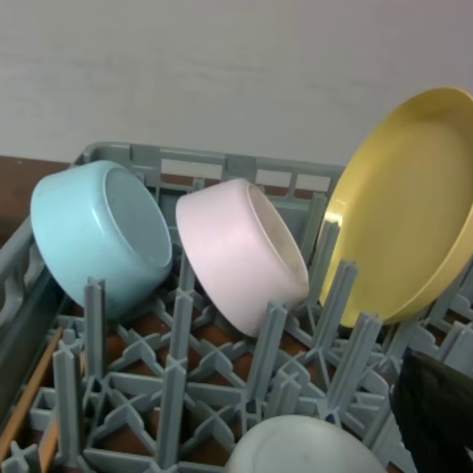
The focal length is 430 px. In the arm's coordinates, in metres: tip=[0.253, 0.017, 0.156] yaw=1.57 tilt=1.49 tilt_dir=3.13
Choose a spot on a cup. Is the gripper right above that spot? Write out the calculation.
Cup: at (307, 448)
Going straight down, the gripper lands: below the image
Offset right in the image ≈ 0.049 m
Offset up in the image ≈ 0.029 m
Image right, in the arm's axes = (cos(yaw), sin(yaw)) = (cos(1.57), sin(1.57)) = (0.001, 1.000)
Image up, in the arm's axes = (-sin(yaw), cos(yaw)) = (-1.000, 0.001)
Move = offset right × image right + offset up × image up = 0.049 × (0.001, 1.000) + 0.029 × (-1.000, 0.001) = (-0.029, 0.049) m
Goal = tip + move = (0.253, 0.017) + (-0.029, 0.049) = (0.224, 0.066) m
Distance to move = √((-0.029)² + 0.049²) = 0.057 m
Lined up (within 0.02 m)? 0.057 ≥ 0.02, so no
